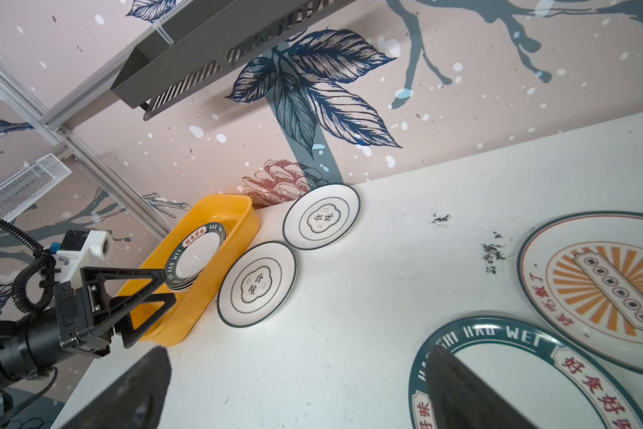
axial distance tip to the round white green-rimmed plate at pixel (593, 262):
17.5 centimetres.
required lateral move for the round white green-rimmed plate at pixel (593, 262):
Right.
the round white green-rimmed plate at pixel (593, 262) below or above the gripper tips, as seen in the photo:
Above.
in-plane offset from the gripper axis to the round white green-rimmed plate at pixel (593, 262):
Right: 34.4 centimetres; down: 9.8 centimetres.
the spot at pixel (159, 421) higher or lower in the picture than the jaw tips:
Lower.
